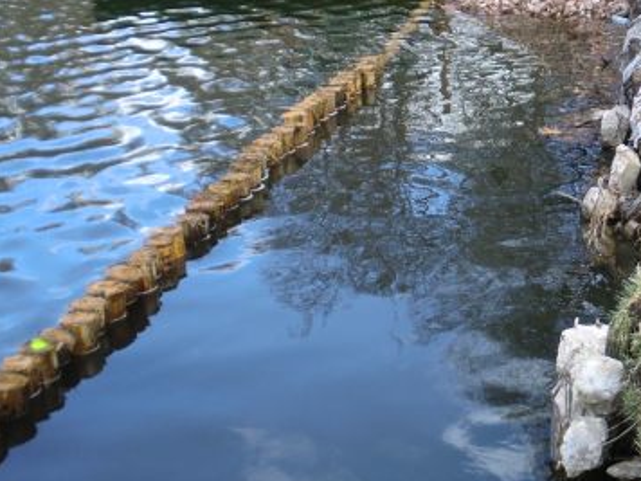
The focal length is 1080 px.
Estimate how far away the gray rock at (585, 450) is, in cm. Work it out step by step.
Edges: (578, 416), (578, 477)
Physical size: about 18.4 cm
Size in pixels = 477 - 416 = 61 px
Depth = focal length * physical size / size in pixels = 1080 * 18.4 / 61 = 325.8 cm
